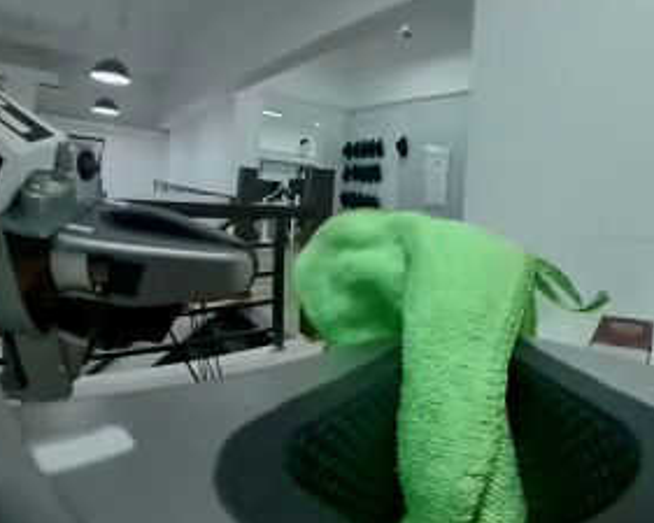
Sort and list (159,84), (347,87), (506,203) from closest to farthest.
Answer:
(506,203), (347,87), (159,84)

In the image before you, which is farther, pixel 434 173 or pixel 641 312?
pixel 434 173

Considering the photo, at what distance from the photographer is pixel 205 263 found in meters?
0.197

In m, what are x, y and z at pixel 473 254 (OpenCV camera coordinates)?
(0.043, -0.001, 0.100)

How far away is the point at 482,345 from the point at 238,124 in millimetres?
4849

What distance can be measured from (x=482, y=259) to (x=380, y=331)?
0.047 metres

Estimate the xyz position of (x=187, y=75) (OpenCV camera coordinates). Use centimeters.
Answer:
(-253.2, -291.3, 562.7)

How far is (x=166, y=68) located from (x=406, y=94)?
5071mm

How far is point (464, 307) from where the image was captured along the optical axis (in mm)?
95

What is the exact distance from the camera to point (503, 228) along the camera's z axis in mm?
1185

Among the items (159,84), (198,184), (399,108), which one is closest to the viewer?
(399,108)

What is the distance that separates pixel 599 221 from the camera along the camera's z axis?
34.45 inches

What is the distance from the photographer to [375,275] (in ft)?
0.402

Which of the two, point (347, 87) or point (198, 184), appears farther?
point (198, 184)

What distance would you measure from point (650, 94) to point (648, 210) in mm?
375

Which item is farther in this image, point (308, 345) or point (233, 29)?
point (233, 29)

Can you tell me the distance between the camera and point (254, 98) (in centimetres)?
440.6

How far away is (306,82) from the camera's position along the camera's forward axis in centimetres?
485.6

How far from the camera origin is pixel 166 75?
6.504 meters

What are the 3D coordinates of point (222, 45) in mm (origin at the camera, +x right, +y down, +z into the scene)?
(-1476, -2544, 4046)

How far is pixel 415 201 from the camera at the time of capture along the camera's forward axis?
13.351 feet

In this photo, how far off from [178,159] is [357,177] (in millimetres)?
3771

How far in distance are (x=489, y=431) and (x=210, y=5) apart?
5.935 meters
